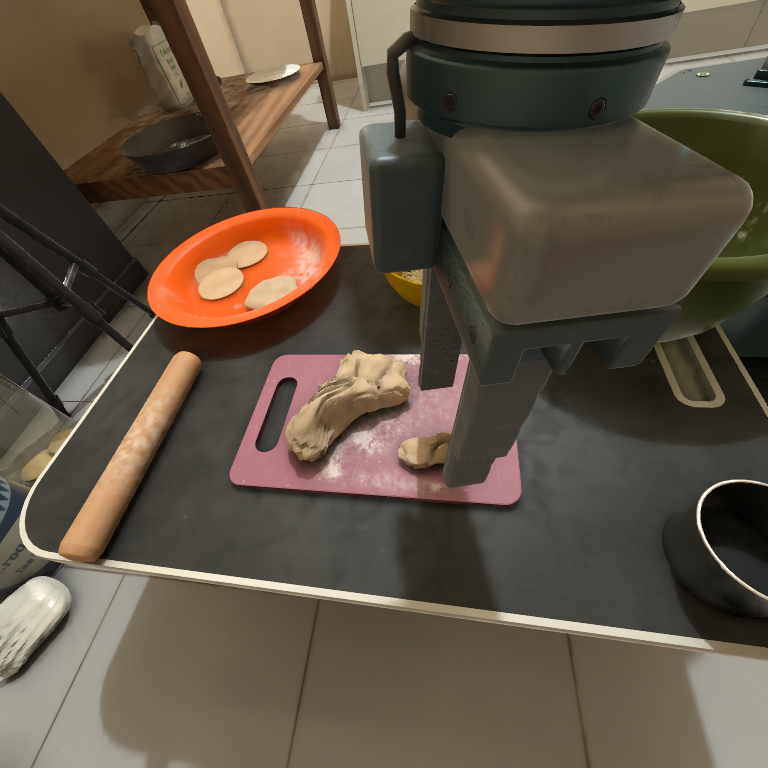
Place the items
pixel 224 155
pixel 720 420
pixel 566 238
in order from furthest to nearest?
pixel 224 155
pixel 720 420
pixel 566 238

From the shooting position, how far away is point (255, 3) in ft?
5.852

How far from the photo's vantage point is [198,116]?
98.1cm

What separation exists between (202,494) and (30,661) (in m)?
0.458

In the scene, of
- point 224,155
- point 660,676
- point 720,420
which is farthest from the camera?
point 224,155

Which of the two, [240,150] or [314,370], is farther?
[240,150]

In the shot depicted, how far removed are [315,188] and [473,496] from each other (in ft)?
4.069

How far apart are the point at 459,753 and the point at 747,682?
301mm

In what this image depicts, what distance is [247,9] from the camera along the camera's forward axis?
71.03 inches

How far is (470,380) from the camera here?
0.137m

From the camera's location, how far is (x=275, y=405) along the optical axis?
33.8 cm

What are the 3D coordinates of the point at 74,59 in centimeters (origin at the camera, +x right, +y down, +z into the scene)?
(-95.1, -99.7, 110.2)

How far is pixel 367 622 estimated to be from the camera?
0.444m

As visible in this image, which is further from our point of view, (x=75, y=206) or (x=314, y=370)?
(x=75, y=206)

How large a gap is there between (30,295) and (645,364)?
106.4 centimetres

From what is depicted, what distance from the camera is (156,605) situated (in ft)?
1.615

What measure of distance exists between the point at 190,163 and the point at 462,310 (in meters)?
1.033

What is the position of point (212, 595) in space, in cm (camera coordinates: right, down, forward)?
(-23.4, 28.8, 48.9)

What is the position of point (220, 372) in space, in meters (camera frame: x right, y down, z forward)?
(-0.171, -0.012, 0.375)

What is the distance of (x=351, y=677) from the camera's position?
41.4 centimetres

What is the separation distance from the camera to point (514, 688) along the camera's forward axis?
15.27 inches

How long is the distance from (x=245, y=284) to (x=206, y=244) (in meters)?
0.099

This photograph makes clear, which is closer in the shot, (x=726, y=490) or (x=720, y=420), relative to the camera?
(x=726, y=490)
